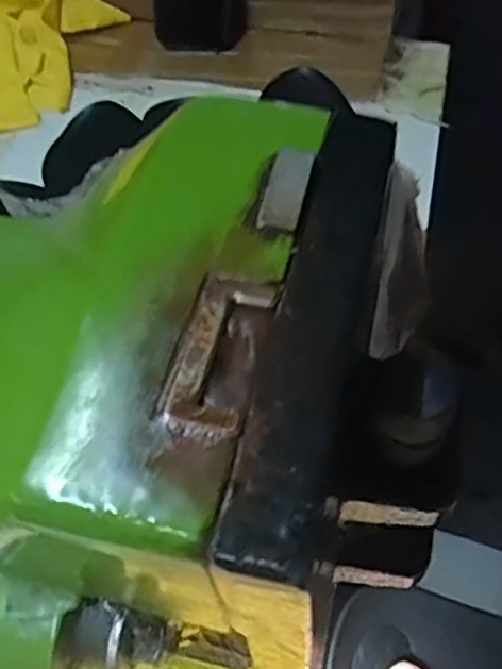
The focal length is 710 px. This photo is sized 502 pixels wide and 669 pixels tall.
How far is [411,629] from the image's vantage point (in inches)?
10.54

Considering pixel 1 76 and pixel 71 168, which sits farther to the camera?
pixel 1 76

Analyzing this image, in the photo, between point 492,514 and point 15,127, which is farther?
point 492,514

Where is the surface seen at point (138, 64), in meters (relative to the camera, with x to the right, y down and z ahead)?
(-0.122, -0.293, 0.768)

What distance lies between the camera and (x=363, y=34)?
29.30 inches

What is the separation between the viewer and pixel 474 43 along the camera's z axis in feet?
3.917

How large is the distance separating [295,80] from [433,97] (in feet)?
0.440

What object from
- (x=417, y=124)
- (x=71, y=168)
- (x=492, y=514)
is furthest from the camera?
(x=492, y=514)

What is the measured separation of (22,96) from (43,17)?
0.109 m

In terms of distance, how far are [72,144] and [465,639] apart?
1.632ft

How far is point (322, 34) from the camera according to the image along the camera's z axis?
751mm

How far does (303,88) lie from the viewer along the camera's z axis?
0.704 meters

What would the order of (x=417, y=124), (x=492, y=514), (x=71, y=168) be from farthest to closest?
(x=492, y=514) > (x=417, y=124) > (x=71, y=168)

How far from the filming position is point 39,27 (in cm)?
77.3

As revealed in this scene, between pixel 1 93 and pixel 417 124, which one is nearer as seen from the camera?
pixel 417 124

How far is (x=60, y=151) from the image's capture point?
60.7 centimetres

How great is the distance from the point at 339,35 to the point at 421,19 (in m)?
0.435

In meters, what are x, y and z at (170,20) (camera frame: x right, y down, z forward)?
(-0.086, -0.334, 0.755)

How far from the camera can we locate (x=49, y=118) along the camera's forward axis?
71.1 centimetres

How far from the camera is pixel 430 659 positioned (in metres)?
0.268

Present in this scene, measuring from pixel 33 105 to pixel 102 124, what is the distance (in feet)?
0.511

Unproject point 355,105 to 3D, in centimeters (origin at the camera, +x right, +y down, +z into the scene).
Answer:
(10.3, -22.5, 69.9)

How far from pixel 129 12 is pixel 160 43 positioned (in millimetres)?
83
